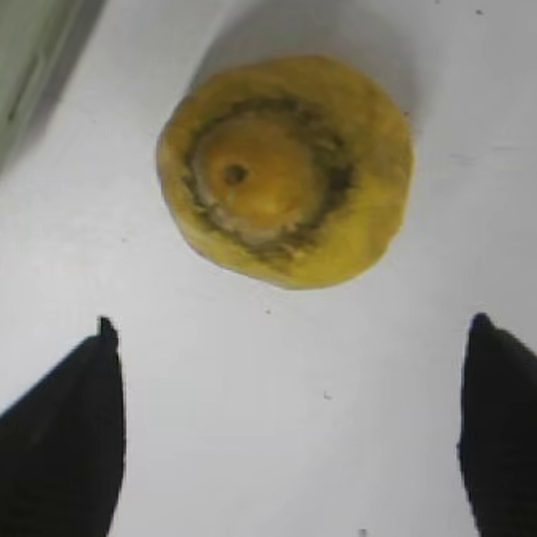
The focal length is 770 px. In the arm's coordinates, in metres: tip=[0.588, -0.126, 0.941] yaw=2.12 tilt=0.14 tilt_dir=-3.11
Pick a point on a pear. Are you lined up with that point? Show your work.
Pear: at (286, 171)
Going straight down, the gripper lands at: (267, 238)
Gap right in the image ≈ 0.005 m
Gap up in the image ≈ 0.017 m
Image right, in the arm's axes = (cos(yaw), sin(yaw)) = (cos(2.12), sin(2.12)) = (-0.522, 0.853)
Image up, in the arm's axes = (-sin(yaw), cos(yaw)) = (-0.853, -0.522)
Move = gap right * image right + gap up * image up = 0.005 * (-0.522, 0.853) + 0.017 * (-0.853, -0.522) = (-0.017, -0.005) m
Goal = tip + move = (0.588, -0.126) + (-0.017, -0.005) = (0.571, -0.131) m
Length of the move = sqrt((-0.017)^2 + (-0.005)^2) = 0.018 m
Lined up (within 0.02 m)? 0.018 < 0.02, so yes
